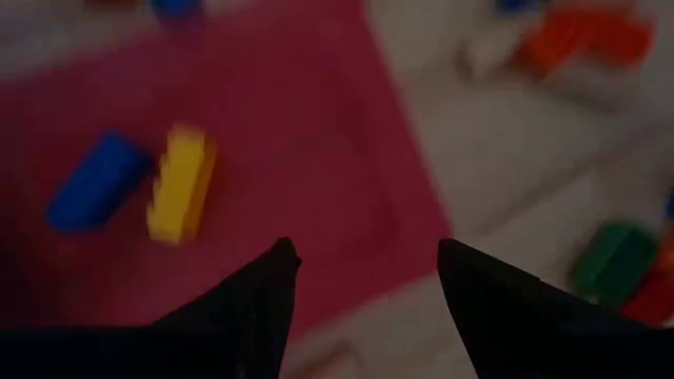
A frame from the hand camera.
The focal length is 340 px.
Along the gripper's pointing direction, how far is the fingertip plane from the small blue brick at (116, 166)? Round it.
10 centimeters.
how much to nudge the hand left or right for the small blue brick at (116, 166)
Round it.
Left 14 centimeters.
